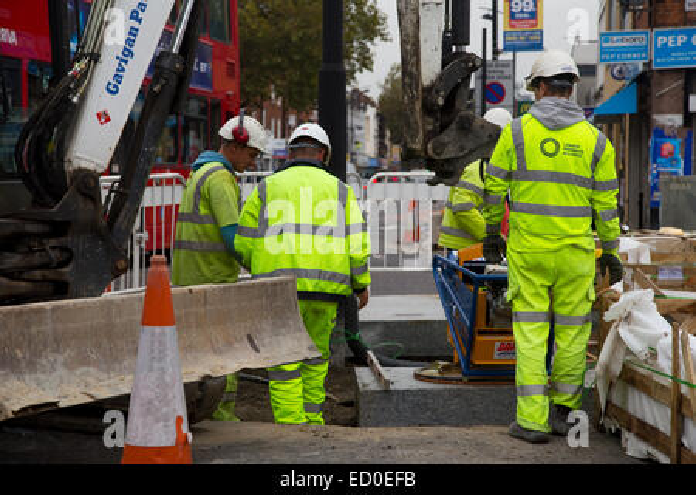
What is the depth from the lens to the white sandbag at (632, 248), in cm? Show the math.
Opposite edges: (618, 250), (650, 250)
Real size parallel to the image plane ≈ 23.4 cm
Apparent size = 650 - 618 = 32 px
Focal length ≈ 1960 px
Distance = focal length * real size / apparent size = 1960 * 23.4 / 32 = 1433.2 cm
